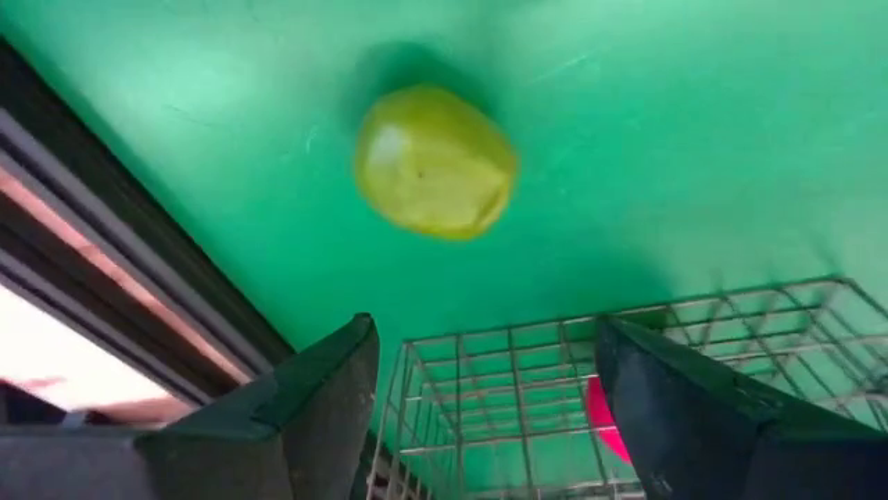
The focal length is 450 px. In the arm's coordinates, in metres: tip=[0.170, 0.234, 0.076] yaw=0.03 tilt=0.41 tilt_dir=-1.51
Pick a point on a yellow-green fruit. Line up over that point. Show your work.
Yellow-green fruit: at (436, 161)
Spot straight below the gripper: (479, 226)
Gap right in the image ≈ -0.012 m
Gap up in the image ≈ 0.022 m
Image right, in the arm's axes = (cos(yaw), sin(yaw)) = (cos(0.03), sin(0.03)) = (1.000, 0.030)
Image up, in the arm's axes = (-sin(yaw), cos(yaw)) = (-0.030, 1.000)
Move = gap right · image right + gap up · image up = -0.012 · (1.000, 0.030) + 0.022 · (-0.030, 1.000) = (-0.013, 0.022) m
Goal = tip + move = (0.170, 0.234) + (-0.013, 0.022) = (0.157, 0.256) m
Distance to move = √((-0.013)² + 0.022²) = 0.026 m
Lined up before moving (within 0.02 m)? 0.026 ≥ 0.02, so no
